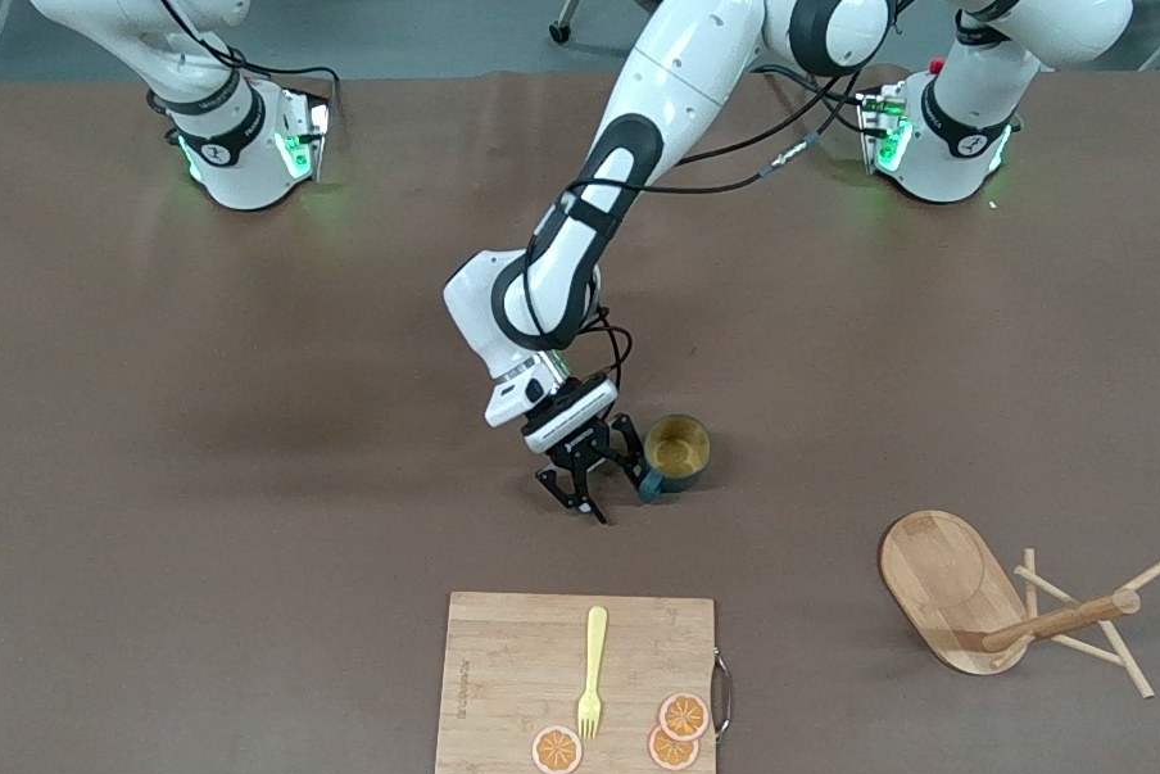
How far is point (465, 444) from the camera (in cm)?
115.7
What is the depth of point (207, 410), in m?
1.177
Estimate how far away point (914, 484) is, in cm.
111.9
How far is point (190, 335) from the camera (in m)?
1.216
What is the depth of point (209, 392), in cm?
118.5
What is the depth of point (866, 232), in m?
1.261
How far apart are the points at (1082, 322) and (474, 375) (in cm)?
86.9
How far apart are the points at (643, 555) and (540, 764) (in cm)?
28.6
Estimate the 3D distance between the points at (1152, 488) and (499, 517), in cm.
85.9
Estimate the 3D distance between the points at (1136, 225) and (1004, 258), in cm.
21.8
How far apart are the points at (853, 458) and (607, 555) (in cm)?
35.6
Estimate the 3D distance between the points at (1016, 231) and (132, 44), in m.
1.219
